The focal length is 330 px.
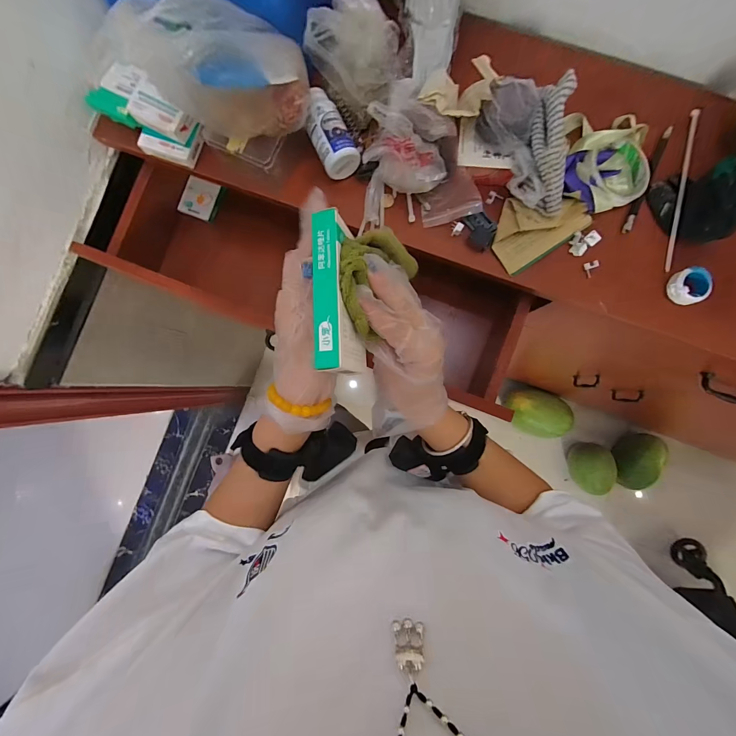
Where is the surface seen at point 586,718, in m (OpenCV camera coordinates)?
(0.101, 0.162, 0.153)

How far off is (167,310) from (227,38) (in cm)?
56.6

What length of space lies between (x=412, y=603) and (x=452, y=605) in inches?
0.98

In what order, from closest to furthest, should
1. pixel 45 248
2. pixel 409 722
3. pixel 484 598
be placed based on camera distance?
pixel 409 722
pixel 484 598
pixel 45 248

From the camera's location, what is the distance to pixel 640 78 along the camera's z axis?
0.472 m

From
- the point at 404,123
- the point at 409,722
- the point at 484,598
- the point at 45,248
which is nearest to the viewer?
the point at 409,722

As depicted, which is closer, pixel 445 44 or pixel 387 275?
pixel 387 275

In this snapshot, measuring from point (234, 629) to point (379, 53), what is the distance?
0.598 metres

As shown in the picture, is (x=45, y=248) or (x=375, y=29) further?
(x=45, y=248)

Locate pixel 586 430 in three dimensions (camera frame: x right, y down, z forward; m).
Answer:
(0.984, 0.279, 1.489)

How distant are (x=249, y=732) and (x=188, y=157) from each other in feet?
1.953

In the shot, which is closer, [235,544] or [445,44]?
[235,544]

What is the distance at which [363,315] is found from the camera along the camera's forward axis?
0.793 ft

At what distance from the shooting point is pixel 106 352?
650mm

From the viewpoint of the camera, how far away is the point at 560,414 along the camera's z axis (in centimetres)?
127.5

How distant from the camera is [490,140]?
0.427 metres

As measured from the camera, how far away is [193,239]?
0.635m

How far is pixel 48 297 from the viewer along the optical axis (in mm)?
526

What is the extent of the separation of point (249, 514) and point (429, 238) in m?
0.407

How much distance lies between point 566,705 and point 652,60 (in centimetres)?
81.7

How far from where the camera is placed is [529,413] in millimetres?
1271

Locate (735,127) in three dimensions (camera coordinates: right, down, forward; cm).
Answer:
(47.4, -31.0, 42.7)

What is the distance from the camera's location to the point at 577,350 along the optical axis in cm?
113.1
